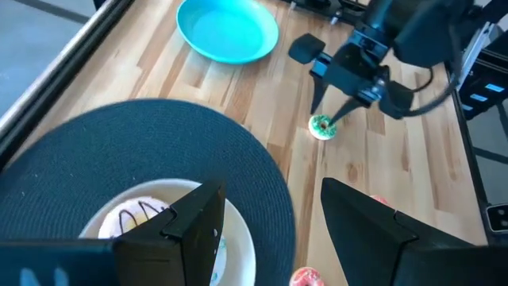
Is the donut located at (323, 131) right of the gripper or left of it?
right

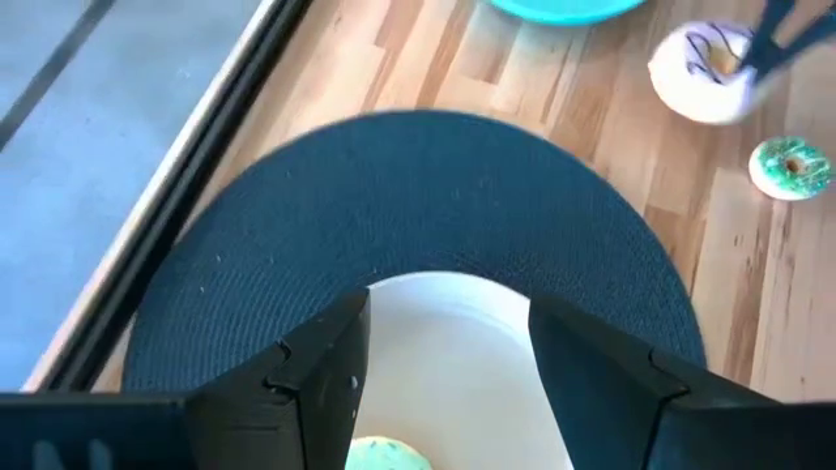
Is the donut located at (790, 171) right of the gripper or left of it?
right

